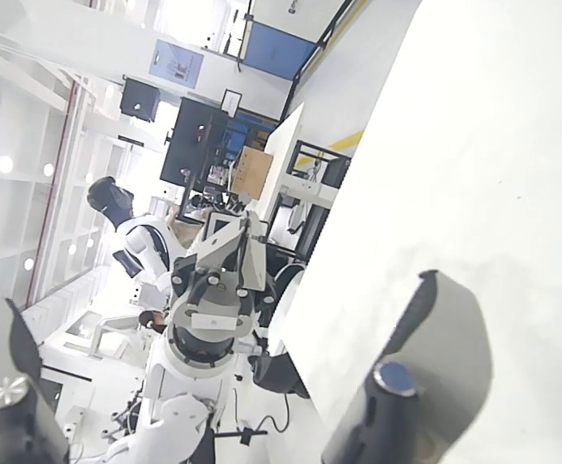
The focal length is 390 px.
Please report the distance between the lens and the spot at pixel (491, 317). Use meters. 0.281 meters
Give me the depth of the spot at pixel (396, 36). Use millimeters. 2553 millimeters
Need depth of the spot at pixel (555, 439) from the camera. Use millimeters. 210 millimeters
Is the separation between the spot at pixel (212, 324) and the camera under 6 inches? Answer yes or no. no
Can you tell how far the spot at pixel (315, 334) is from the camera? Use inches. 21.8 inches
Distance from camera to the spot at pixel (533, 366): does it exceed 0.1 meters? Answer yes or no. yes
